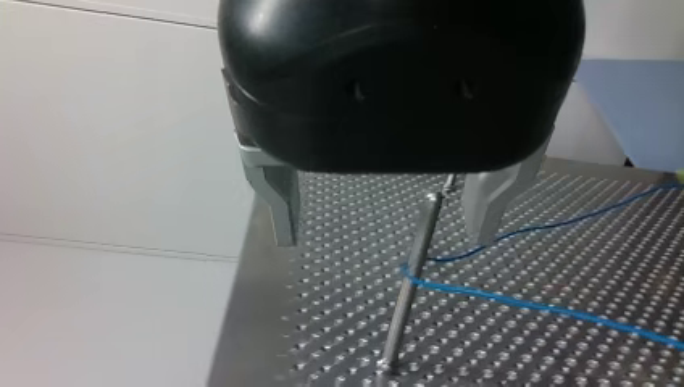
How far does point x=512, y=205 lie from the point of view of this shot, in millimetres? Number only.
651
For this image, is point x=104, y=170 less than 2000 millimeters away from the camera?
Yes.
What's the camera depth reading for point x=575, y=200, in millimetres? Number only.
692
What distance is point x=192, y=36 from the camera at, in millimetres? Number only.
1141
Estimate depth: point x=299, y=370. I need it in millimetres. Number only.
367
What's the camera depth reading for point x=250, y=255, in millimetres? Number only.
476
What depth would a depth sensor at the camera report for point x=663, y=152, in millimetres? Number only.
945
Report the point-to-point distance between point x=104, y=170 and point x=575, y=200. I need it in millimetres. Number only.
1160
